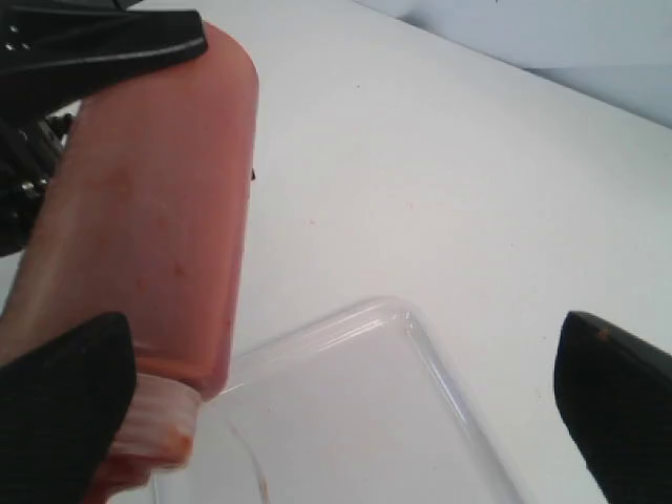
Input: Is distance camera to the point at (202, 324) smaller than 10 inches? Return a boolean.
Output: True
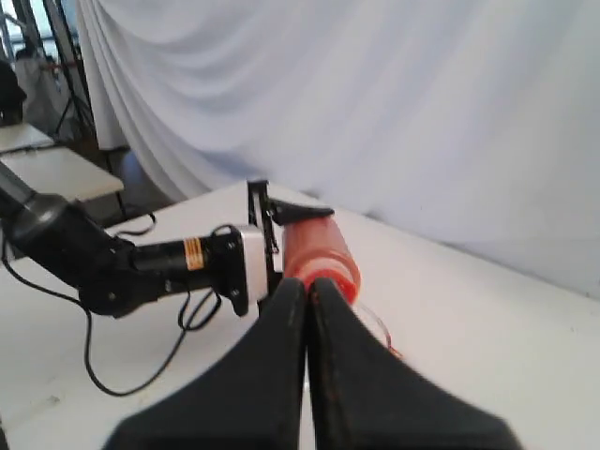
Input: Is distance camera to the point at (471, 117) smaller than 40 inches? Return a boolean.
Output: True
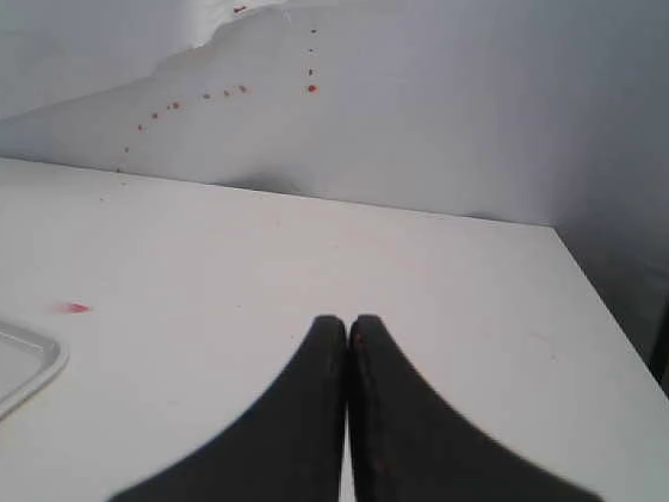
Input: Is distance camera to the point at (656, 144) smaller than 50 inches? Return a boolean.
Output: True
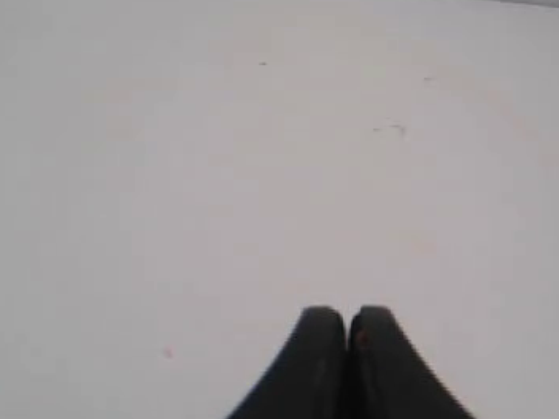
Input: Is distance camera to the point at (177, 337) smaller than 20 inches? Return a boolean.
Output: True
